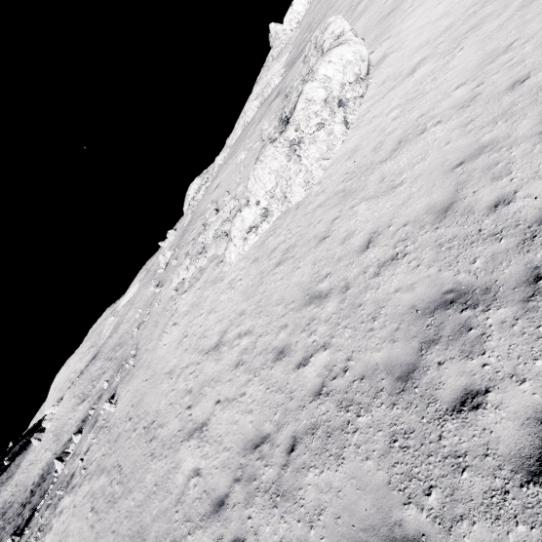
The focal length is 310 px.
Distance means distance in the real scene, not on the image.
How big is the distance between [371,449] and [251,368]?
5.06 meters

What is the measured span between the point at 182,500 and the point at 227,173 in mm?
20337

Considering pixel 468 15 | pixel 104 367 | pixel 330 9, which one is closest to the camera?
pixel 468 15

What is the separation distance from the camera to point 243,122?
94.1 feet

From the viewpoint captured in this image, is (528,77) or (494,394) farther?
(528,77)

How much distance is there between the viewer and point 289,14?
100.0 feet

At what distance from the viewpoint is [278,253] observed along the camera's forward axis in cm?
1295

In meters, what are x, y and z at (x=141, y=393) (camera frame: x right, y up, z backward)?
(-6.87, -6.43, -16.62)

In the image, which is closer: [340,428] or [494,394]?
[494,394]

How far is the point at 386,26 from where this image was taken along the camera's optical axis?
15446 mm

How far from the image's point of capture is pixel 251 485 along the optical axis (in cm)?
758

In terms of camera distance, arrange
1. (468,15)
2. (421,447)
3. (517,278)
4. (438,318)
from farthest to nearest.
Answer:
(468,15) → (438,318) → (517,278) → (421,447)

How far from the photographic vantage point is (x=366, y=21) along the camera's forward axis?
56.4ft

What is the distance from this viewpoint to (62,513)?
17.4 metres

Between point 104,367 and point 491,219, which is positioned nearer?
point 491,219

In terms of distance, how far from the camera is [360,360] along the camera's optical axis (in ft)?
23.4

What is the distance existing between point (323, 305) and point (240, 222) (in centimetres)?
764

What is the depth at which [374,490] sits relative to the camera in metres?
5.39

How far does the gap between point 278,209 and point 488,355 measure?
422 inches

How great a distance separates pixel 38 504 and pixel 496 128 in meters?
58.7

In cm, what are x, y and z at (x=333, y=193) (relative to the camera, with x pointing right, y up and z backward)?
(242, 304, -1207)

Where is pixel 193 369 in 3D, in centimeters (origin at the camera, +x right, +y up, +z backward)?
(-333, -418, -1340)

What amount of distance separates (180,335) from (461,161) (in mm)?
14217
